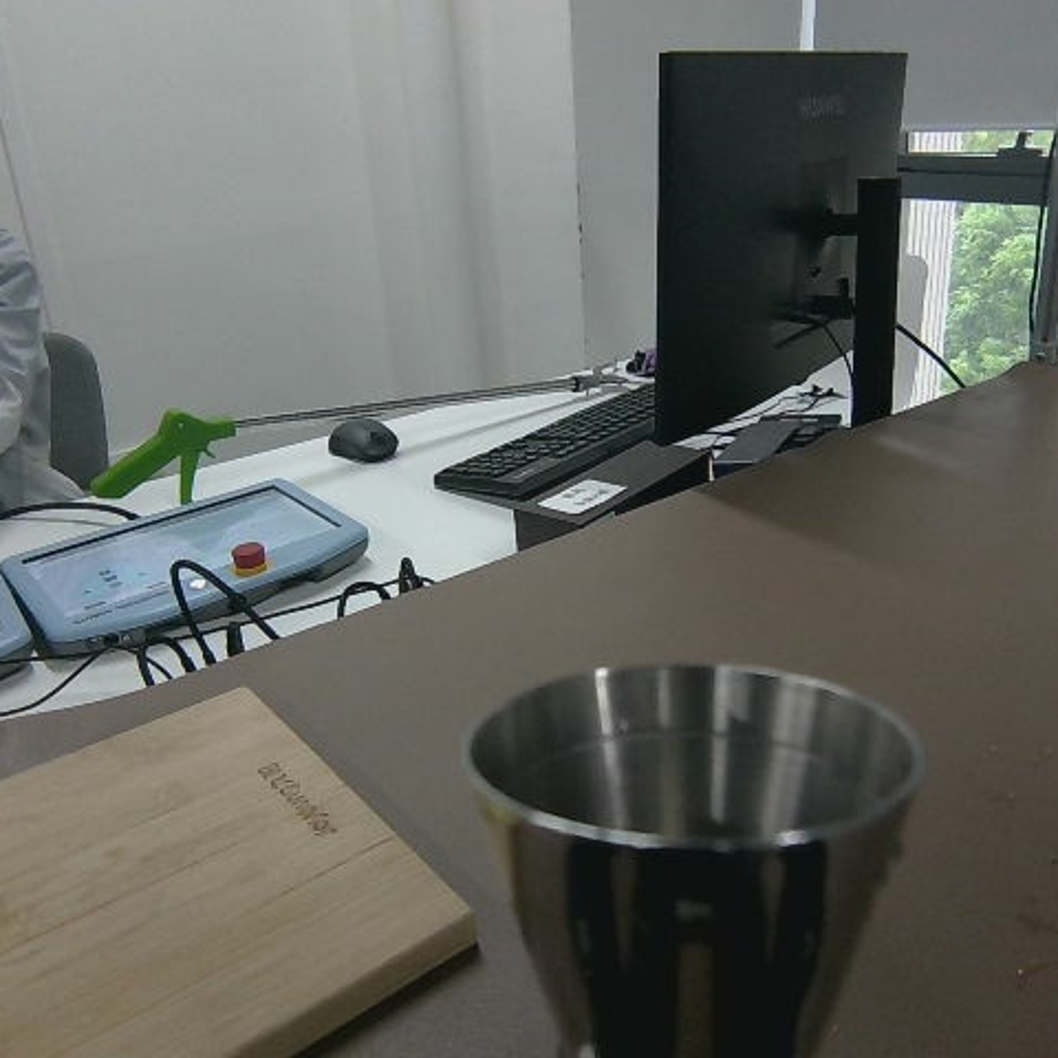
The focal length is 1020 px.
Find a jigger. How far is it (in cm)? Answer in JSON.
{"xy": [732, 924], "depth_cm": 18.0}
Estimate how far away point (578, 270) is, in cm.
236.8
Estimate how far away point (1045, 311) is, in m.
1.19
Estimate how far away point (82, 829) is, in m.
0.48
